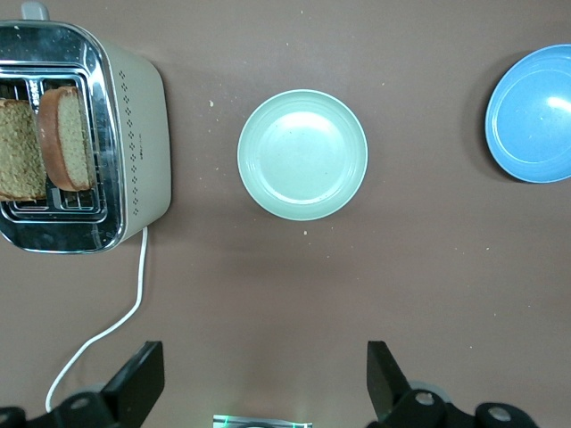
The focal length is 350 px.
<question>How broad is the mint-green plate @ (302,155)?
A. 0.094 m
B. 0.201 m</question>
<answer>B</answer>
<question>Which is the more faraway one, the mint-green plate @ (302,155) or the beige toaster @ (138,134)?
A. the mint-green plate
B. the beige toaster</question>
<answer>A</answer>
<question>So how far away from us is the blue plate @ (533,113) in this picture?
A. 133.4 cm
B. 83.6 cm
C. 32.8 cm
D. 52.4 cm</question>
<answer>D</answer>
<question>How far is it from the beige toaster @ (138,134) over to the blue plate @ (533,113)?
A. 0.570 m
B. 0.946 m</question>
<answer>A</answer>
